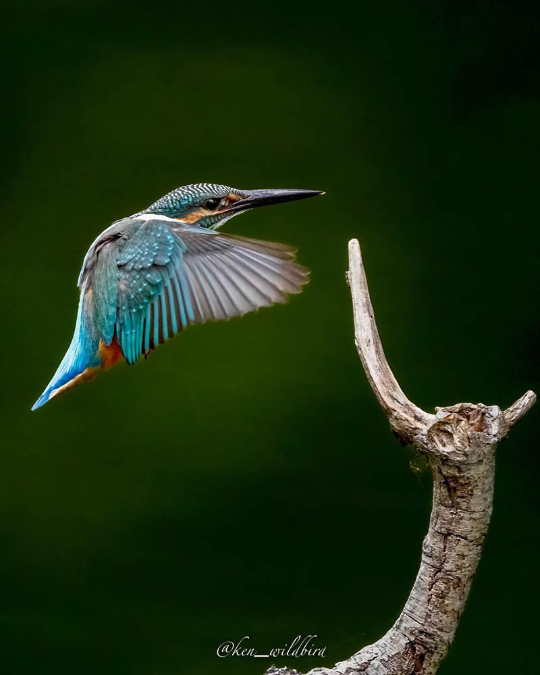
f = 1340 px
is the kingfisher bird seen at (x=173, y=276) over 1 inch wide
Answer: Yes
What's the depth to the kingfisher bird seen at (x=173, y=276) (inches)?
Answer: Approximately 23.3 inches
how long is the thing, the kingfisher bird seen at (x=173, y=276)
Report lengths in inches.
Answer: Approximately 6.3 inches
